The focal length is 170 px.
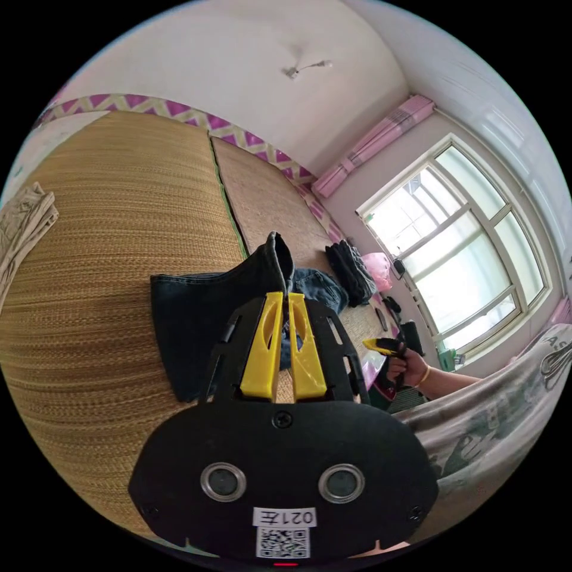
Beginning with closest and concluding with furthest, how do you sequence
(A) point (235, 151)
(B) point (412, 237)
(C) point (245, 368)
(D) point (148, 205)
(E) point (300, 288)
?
(C) point (245, 368) → (D) point (148, 205) → (E) point (300, 288) → (A) point (235, 151) → (B) point (412, 237)

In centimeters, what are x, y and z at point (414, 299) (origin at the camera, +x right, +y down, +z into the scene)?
(160.2, 10.5, 176.3)

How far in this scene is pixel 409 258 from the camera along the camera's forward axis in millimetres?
1823

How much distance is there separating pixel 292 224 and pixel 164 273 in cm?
91.7

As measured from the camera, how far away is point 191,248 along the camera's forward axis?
1.465 feet

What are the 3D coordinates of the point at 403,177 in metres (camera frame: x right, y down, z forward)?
(1.545, -1.514, 1.610)

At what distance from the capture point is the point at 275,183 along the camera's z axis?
142.5 centimetres

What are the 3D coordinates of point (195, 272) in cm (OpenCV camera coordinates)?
(-25.1, -5.0, 41.9)

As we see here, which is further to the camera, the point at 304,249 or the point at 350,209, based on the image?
the point at 350,209

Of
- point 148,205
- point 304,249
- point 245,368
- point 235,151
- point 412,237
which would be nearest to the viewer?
point 245,368

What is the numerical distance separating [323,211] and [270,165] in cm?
90.3

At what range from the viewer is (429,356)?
157.5 centimetres

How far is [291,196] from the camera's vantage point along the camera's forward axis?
1489mm

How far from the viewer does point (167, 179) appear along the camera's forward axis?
50.9cm

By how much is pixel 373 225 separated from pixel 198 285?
94.46 inches

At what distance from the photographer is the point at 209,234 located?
524mm

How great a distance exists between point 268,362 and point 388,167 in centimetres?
264.2

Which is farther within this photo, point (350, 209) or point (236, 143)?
point (350, 209)

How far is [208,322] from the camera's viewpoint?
1.184ft

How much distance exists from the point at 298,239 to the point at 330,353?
1.006m

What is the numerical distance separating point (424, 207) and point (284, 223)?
6.609ft

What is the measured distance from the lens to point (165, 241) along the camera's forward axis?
1.301 ft

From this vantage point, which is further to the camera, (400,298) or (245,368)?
(400,298)
